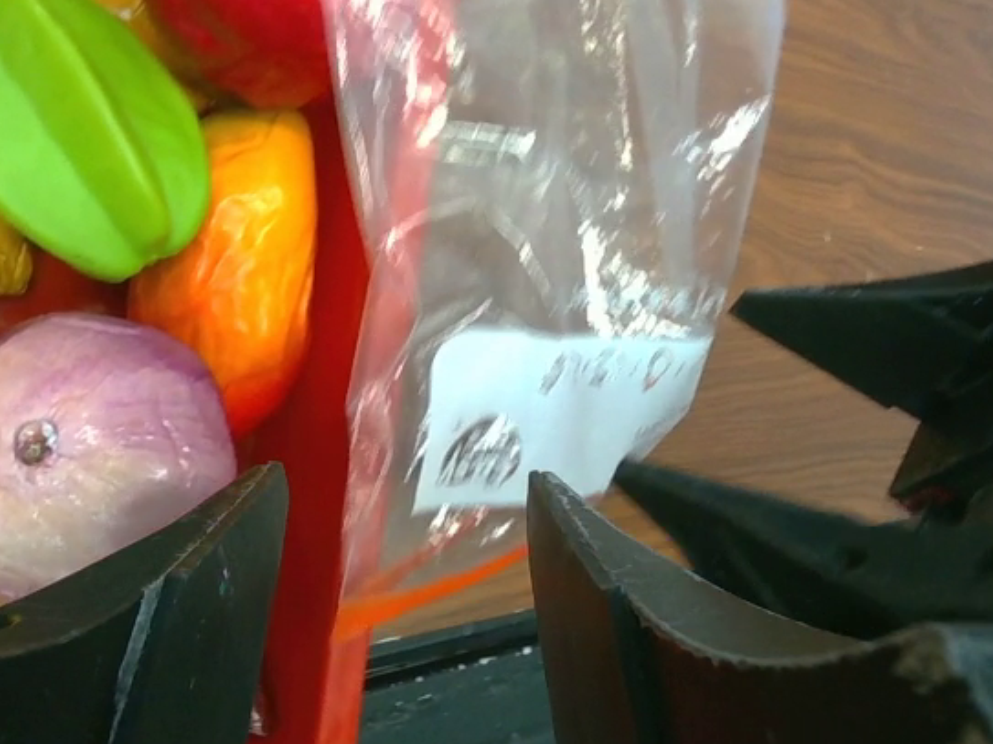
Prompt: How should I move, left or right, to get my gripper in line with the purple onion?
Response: Left

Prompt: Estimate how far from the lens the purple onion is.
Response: ~0.160 metres

